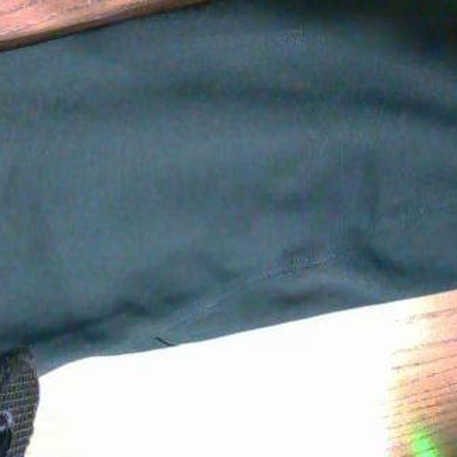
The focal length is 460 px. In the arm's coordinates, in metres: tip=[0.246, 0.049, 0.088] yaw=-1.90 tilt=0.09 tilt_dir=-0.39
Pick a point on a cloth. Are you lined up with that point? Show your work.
Cloth: at (234, 164)
Going straight down, the gripper lands at: (256, 219)
Error right in the picture: about -0.009 m
Error up in the picture: about 0.023 m
Picture right, in the arm's axes = (cos(yaw), sin(yaw)) = (cos(-1.90), sin(-1.90)) = (-0.323, -0.946)
Picture up, in the arm's axes = (-sin(yaw), cos(yaw)) = (0.946, -0.323)
Move = error right * picture right + error up * picture up = -0.009 * (-0.323, -0.946) + 0.023 * (0.946, -0.323) = (0.025, 0.001) m
New position = tip + move = (0.246, 0.049) + (0.025, 0.001) = (0.271, 0.050) m
Distance to move = sqrt(0.025^2 + 0.001^2) = 0.025 m
Lined up (within 0.02 m)? 0.025 >= 0.02, so no
